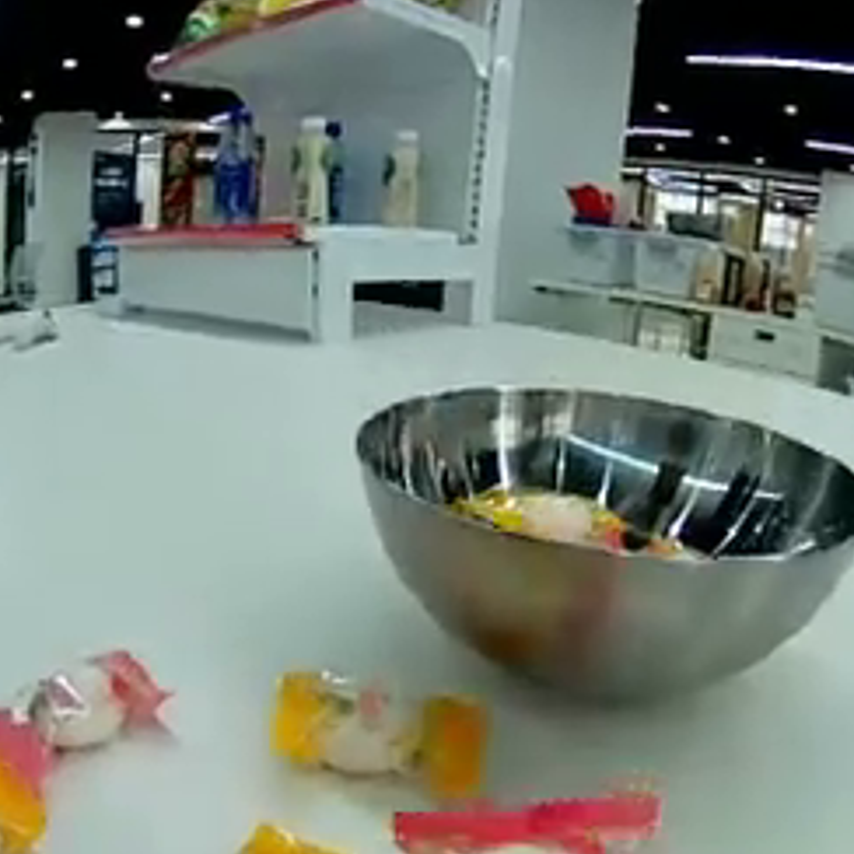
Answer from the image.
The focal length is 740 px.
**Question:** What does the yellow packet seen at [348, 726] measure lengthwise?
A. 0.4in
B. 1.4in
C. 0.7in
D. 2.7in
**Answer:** D. 2.7in

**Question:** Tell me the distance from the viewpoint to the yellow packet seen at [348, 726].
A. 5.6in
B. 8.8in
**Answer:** B. 8.8in

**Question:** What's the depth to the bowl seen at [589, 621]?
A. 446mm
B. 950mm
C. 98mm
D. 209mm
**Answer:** D. 209mm

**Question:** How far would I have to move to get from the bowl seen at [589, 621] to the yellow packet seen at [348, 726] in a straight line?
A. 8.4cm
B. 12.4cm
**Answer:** A. 8.4cm

